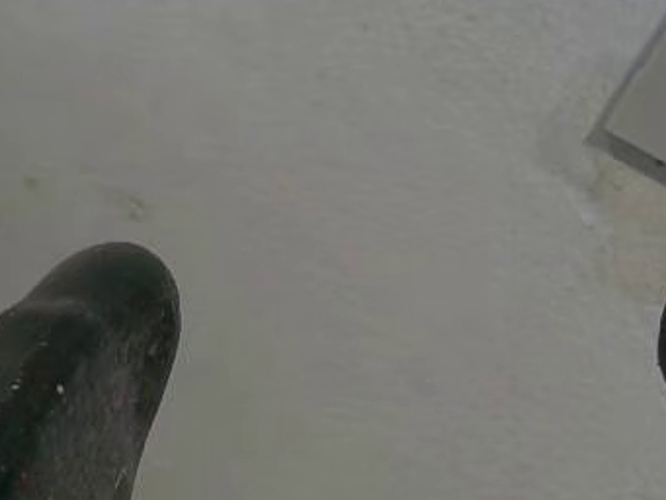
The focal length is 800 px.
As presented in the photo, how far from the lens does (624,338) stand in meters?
0.34

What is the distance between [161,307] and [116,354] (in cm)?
1.7

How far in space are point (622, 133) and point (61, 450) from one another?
11.65 inches

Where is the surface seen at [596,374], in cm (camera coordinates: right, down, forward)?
(12.0, 5.6, 35.3)

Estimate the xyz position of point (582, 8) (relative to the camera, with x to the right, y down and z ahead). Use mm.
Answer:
(103, -99, 317)

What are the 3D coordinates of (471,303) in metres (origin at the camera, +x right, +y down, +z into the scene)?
(0.067, 0.026, 0.375)

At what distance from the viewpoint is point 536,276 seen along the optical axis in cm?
35.6

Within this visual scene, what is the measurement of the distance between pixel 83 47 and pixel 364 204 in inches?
7.68

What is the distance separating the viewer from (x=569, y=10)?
1.049ft

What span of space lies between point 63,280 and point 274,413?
0.37 meters

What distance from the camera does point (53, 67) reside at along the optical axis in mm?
469

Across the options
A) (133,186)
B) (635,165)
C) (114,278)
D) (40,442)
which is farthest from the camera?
(133,186)

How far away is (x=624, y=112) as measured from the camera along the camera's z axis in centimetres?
31.7

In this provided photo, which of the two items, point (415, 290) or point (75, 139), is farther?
point (75, 139)

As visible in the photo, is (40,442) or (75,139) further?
(75,139)

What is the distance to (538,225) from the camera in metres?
0.35

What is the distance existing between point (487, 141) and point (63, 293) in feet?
0.95

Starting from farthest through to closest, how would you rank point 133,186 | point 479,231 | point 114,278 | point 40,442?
point 133,186, point 479,231, point 114,278, point 40,442

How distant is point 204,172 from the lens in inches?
17.08

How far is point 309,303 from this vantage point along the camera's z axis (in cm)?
42.1

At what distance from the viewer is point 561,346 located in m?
0.36

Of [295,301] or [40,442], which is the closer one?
[40,442]
